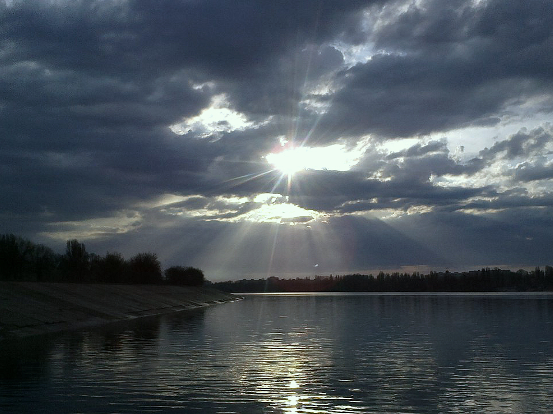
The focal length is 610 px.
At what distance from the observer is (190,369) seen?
119 feet

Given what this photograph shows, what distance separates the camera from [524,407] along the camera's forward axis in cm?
2442

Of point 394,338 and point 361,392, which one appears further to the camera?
point 394,338

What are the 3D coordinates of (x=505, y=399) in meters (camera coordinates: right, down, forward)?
(9.82, 8.29, 25.93)

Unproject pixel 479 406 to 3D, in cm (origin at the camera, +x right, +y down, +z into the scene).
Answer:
(826, 813, 2463)

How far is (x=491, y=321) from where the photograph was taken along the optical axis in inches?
3121

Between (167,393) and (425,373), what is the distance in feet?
47.3

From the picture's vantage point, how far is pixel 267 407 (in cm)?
2465

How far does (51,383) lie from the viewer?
103ft

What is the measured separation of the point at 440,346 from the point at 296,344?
11810mm

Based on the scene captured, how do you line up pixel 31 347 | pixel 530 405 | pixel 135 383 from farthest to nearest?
pixel 31 347, pixel 135 383, pixel 530 405

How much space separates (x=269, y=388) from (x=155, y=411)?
22.7ft

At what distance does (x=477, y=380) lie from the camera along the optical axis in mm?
31184

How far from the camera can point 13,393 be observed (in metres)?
28.7

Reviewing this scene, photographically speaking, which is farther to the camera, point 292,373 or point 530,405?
point 292,373

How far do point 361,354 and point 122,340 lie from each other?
81.1ft

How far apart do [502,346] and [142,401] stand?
3176 cm

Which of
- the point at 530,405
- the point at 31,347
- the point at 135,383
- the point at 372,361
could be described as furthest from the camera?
the point at 31,347

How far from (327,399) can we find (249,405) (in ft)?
11.2

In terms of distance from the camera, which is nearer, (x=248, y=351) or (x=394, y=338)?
(x=248, y=351)

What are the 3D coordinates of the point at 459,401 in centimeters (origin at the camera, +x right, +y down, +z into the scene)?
(779, 826, 2571)

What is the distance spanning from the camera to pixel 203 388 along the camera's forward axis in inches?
1161

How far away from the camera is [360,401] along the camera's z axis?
1016 inches
